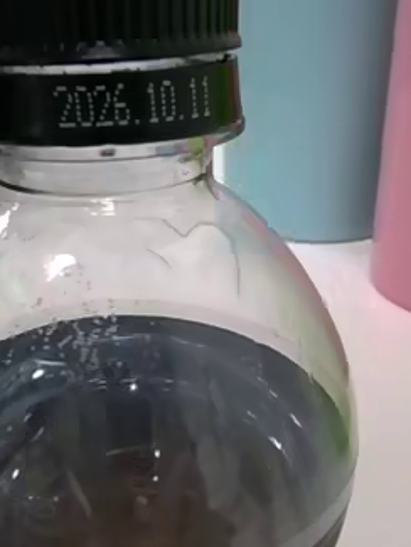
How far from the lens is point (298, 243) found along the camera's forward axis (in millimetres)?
536

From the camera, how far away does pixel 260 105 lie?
50.7cm

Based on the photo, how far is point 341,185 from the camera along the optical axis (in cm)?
51.4

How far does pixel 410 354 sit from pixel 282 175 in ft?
0.633

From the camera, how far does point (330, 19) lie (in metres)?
0.462

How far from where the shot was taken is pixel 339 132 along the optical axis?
0.495 metres

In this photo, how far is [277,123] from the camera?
50.5 cm

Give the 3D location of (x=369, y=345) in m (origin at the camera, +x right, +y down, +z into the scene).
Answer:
(0.092, 0.042, 0.385)

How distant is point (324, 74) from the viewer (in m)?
0.479

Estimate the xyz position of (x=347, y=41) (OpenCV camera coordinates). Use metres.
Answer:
(0.091, -0.149, 0.467)

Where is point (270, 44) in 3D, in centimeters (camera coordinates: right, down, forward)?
(4.3, -15.4, 48.5)

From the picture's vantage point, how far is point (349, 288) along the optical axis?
456 mm

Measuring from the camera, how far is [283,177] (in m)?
0.520
